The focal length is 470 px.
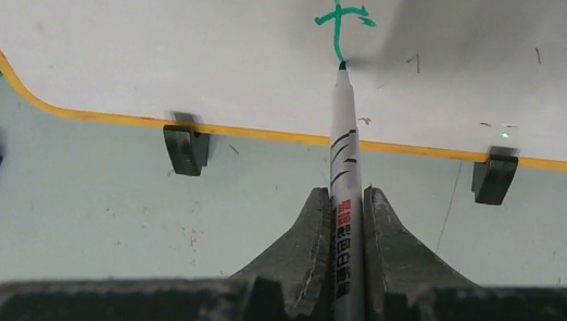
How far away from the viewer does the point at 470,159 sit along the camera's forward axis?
0.694 ft

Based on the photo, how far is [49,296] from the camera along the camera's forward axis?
0.124 ft

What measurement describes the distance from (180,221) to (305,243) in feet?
0.588

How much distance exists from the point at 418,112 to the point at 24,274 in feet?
0.776

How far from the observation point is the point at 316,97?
20.4 cm

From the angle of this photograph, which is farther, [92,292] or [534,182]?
[534,182]

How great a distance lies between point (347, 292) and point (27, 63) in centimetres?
20.0

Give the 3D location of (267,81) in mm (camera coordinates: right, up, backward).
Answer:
(-6, 34, -203)

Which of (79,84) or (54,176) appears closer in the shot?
(79,84)

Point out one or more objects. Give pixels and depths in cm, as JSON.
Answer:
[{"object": "green marker", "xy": [343, 164], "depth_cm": 14.0}]

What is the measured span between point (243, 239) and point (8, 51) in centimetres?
14.0

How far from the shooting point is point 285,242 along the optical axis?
10.1 centimetres

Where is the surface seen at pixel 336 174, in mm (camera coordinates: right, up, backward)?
(16, -4, -138)

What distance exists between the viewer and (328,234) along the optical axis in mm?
102

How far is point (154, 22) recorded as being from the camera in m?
0.193

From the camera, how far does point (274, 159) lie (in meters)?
0.253

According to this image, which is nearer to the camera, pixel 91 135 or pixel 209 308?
pixel 209 308

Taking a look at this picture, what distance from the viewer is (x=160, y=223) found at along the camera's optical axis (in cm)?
26.8
